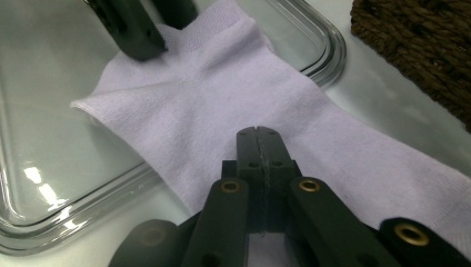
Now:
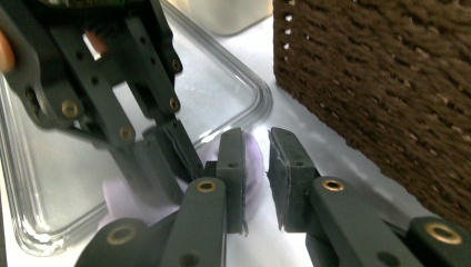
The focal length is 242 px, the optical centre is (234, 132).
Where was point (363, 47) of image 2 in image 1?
out of view
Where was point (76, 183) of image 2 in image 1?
[64, 152]
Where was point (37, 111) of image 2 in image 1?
moved
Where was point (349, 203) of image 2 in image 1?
on the gripper
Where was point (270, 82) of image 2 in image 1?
[343, 29]
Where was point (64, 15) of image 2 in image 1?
out of view
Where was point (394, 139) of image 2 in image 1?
out of view
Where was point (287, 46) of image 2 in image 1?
out of view
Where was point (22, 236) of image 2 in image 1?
out of view
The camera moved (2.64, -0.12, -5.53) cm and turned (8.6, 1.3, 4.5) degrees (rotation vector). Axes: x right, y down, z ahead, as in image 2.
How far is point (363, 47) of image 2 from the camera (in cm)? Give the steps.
In image 1: out of view, so can't triangulate
Depth ≈ 12.1 cm
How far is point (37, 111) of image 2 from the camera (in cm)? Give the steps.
In image 1: it moved, so can't triangulate
Depth ≈ 9.0 cm
